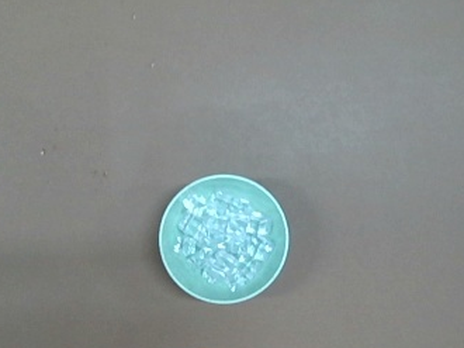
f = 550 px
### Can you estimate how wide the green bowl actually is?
Approx. 136 millimeters

